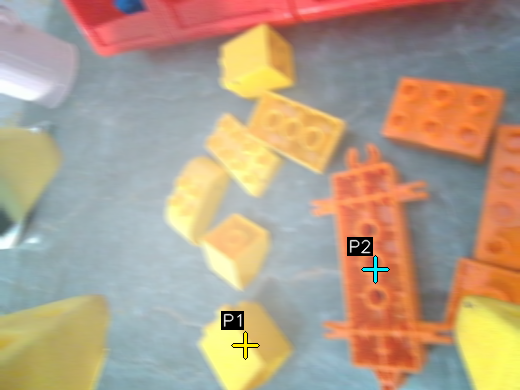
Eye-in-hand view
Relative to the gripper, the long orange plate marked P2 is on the right.
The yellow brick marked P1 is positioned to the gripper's left.
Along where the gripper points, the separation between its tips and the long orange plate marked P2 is 6.7cm.
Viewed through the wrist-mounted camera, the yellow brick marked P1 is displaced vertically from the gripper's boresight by 9.2cm down.
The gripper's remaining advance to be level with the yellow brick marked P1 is 6.3cm.
